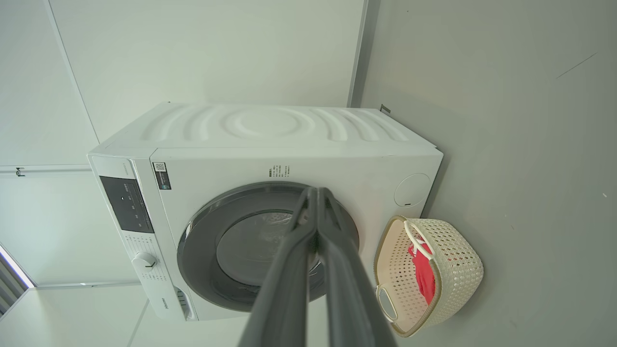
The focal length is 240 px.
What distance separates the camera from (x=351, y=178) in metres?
0.533

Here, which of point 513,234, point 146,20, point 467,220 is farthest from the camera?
point 146,20

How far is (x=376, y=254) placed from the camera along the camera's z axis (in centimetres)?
66.9

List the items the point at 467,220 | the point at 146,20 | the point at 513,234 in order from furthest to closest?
1. the point at 146,20
2. the point at 467,220
3. the point at 513,234

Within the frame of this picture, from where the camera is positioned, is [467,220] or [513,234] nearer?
[513,234]

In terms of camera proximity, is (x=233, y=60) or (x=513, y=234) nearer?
(x=513, y=234)

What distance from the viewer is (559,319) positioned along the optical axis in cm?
35.1

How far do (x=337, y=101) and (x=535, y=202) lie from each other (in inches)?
32.17

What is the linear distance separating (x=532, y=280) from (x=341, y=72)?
3.022 feet

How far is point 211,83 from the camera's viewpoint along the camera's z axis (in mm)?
934

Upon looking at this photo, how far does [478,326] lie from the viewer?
50.1 centimetres

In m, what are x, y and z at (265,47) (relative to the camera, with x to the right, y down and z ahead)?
(-0.165, -0.558, 0.895)

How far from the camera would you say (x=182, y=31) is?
827 millimetres

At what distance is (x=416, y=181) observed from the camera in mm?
580

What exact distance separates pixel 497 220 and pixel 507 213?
0.027 metres

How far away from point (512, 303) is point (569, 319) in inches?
3.84

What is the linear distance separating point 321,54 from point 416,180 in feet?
2.202

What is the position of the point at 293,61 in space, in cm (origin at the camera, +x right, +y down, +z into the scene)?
(-6.2, -52.7, 93.5)

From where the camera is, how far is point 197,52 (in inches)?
34.15

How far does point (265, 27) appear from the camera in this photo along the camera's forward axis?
85.9 centimetres

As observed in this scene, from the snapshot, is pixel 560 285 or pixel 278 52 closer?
pixel 560 285

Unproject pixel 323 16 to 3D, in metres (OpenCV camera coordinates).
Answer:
(0.054, -0.661, 0.867)

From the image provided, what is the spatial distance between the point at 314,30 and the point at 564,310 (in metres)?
1.043
